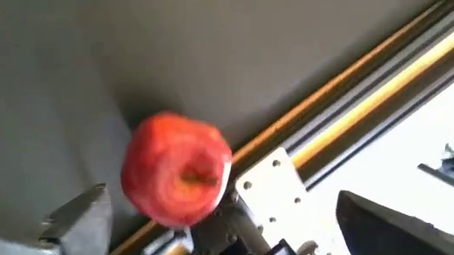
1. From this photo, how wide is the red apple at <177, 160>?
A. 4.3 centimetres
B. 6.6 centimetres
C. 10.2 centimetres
B
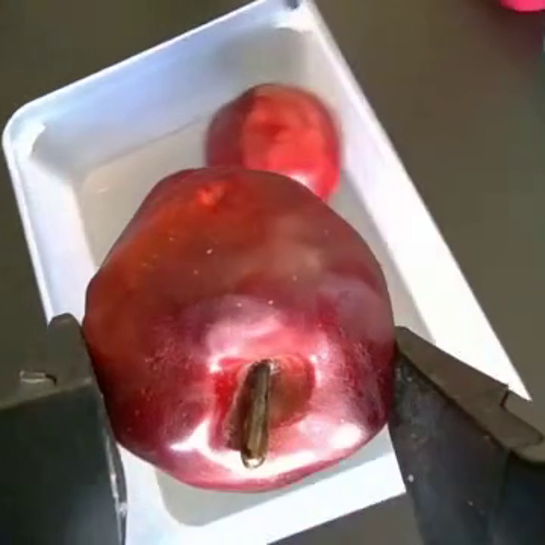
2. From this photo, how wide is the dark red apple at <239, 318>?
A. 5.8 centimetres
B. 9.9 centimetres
A
